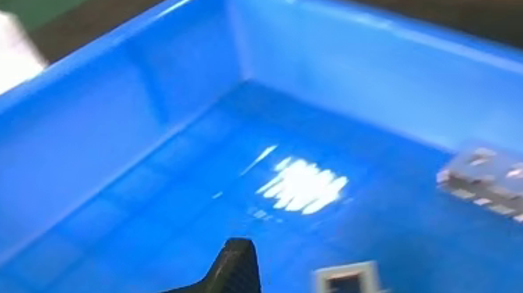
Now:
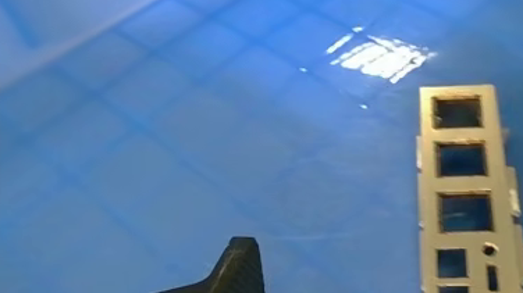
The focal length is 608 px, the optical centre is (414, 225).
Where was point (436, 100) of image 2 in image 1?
[327, 280]
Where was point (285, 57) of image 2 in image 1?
[204, 242]
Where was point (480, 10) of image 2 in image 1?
[361, 184]
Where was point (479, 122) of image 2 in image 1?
out of view
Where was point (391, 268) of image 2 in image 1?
out of view
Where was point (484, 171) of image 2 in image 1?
out of view
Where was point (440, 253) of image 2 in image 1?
out of view
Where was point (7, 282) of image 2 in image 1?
out of view
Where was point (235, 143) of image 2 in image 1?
out of view
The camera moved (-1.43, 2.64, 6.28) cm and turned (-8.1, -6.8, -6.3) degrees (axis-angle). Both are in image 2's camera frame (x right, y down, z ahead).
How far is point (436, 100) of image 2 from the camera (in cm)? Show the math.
Same point in image 1: (327, 280)
Lens distortion: small
Without the rotation = (327, 280) rotated by (8.1, 6.8, 6.3) degrees = (399, 188)
Shift in y = 188 - 100 = 88 px
Pixels from centre = 188 - 225 = -37 px
Depth = (focal length · move down - pixels from centre · move ahead) / shift = (608 · 2.64 - (-37) · 6.28) / 88 = (1605.12 - (-232.36)) / 88 = 1837.48 / 88 = 20.9 cm
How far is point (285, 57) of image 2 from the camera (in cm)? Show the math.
Same point in image 1: (204, 242)
Lens distortion: small
Without the rotation = (204, 242) rotated by (8.1, 6.8, 6.3) degrees = (285, 138)
Shift in y = 138 - 57 = 81 px
Pixels from centre = 138 - 225 = -87 px
Depth = (focal length · move down - pixels from centre · move ahead) / shift = (608 · 2.64 - (-87) · 6.28) / 81 = (1605.12 - (-546.36)) / 81 = 2151.48 / 81 = 26.6 cm
